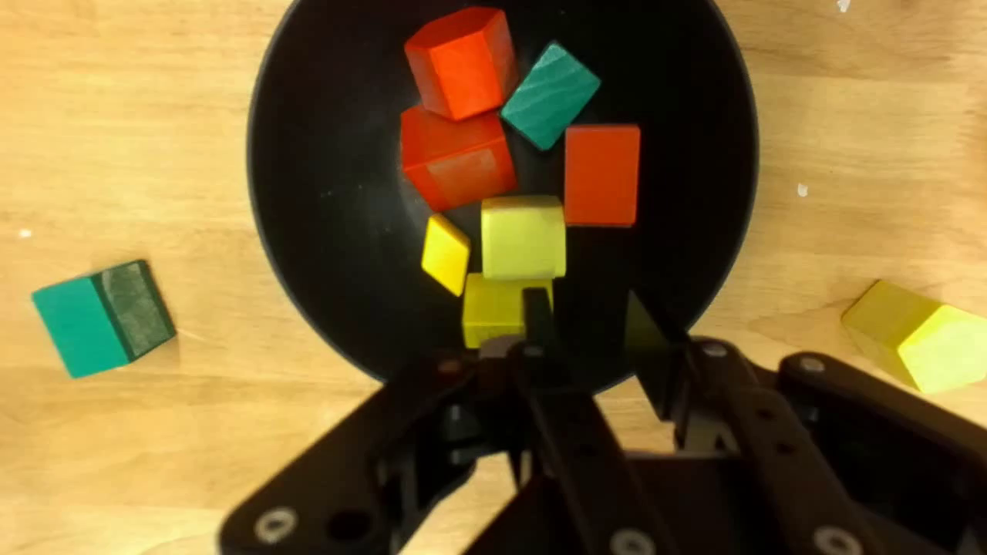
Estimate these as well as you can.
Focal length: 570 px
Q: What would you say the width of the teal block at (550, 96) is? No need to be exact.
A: 0.03 meters
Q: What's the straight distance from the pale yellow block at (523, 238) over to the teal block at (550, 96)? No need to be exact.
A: 0.05 meters
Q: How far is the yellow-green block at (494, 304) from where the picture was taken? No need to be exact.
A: 0.21 meters
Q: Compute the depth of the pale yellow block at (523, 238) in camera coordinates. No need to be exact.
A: 0.21 meters
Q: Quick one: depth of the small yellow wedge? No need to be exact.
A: 0.23 meters
